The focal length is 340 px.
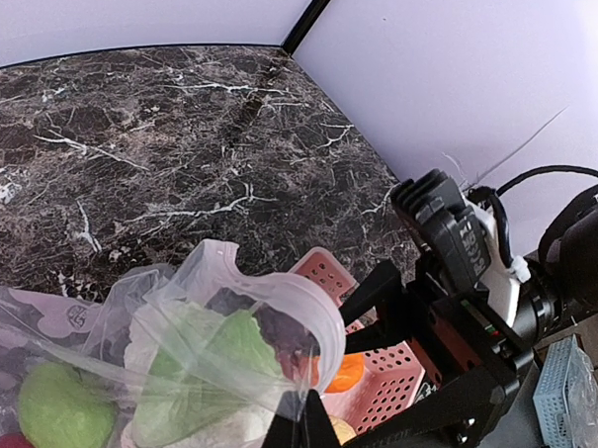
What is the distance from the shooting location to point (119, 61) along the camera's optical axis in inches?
19.04

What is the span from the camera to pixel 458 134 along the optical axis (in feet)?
2.28

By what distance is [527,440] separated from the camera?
20.87 inches

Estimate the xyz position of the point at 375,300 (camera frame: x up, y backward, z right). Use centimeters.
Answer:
(-4.7, -20.1, 4.7)

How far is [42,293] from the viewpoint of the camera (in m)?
0.26

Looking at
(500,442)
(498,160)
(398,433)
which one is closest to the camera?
(398,433)

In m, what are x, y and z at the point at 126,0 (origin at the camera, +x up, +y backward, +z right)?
(0.387, -0.445, -0.297)

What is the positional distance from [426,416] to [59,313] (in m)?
0.31

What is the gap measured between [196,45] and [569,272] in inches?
28.35

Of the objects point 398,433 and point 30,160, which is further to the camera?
point 30,160

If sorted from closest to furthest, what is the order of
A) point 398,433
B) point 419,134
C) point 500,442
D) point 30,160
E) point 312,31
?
point 398,433, point 30,160, point 500,442, point 419,134, point 312,31

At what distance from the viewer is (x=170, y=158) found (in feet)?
1.45

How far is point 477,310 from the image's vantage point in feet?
0.52

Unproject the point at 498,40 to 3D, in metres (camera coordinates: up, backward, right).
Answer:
(0.386, -0.557, 0.423)

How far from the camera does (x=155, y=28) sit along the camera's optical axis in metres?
0.54

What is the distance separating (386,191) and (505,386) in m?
0.60

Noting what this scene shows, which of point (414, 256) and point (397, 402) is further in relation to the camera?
point (414, 256)

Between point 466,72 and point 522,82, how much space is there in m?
0.13

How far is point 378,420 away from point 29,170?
50.9 cm

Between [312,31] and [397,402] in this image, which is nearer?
[397,402]

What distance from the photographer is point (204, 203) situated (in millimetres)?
437

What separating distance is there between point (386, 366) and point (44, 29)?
72.4 cm

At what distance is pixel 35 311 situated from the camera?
0.24 metres
